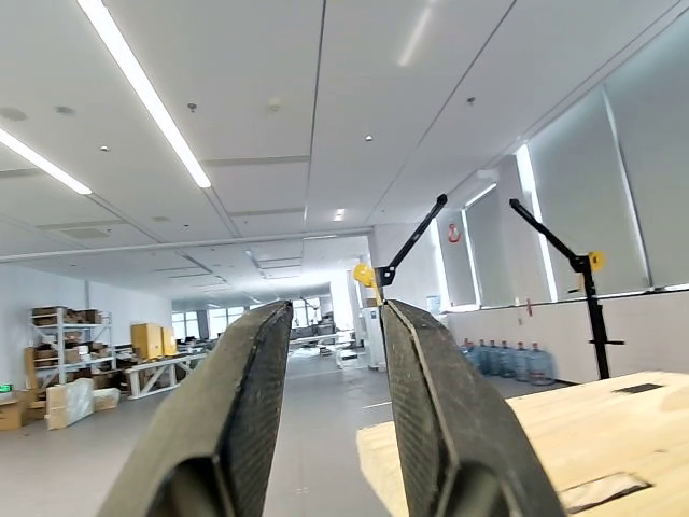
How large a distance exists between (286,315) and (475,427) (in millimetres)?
54

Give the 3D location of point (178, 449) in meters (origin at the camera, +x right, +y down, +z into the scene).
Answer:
(-0.025, 0.026, 0.050)

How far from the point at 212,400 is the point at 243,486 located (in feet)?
0.056

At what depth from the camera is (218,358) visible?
6.5cm

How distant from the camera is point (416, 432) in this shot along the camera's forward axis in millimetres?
65

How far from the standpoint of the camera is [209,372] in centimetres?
6.2

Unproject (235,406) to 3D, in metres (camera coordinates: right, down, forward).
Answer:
(-0.019, 0.022, 0.057)

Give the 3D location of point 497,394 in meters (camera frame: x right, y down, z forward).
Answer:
(0.028, 0.021, 0.060)

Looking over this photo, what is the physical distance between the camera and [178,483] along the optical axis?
48 mm

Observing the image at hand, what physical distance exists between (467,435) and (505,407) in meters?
0.011

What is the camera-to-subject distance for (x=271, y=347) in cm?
7.6

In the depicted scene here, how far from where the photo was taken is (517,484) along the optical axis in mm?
47

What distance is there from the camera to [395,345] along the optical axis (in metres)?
0.083

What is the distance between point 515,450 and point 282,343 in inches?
2.26

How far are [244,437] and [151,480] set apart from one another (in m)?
0.016

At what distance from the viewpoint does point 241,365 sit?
0.064 metres

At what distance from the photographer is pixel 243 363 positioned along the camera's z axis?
0.064 m
